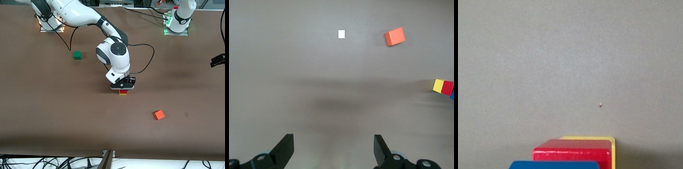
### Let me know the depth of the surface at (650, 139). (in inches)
Around 10.6 inches.

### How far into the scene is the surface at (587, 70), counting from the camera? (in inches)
Around 11.1 inches.

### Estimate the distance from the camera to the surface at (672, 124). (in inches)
Around 10.5 inches.

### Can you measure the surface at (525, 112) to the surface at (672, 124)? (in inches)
Around 5.5 inches.

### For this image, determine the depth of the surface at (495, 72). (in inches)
Around 11.6 inches.

